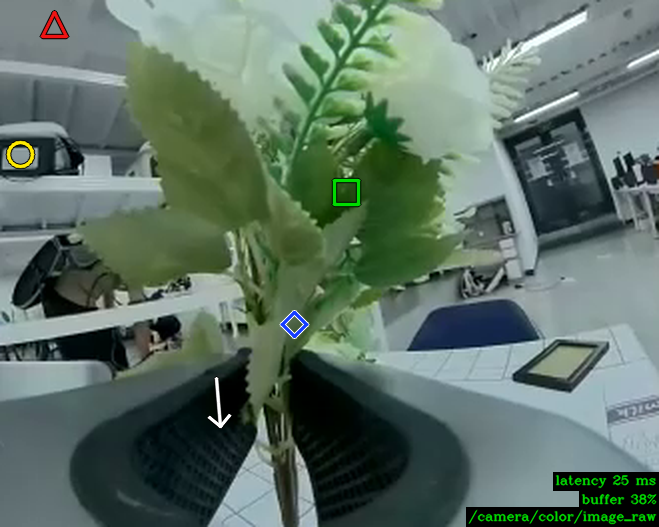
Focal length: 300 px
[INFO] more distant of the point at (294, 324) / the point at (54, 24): point at (54, 24)
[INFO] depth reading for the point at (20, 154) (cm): 60.1
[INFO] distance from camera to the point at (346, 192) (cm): 7.8
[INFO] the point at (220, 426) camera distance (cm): 6.9
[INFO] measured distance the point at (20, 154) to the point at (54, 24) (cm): 136.2
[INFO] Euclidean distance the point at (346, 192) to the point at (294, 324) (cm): 3.7
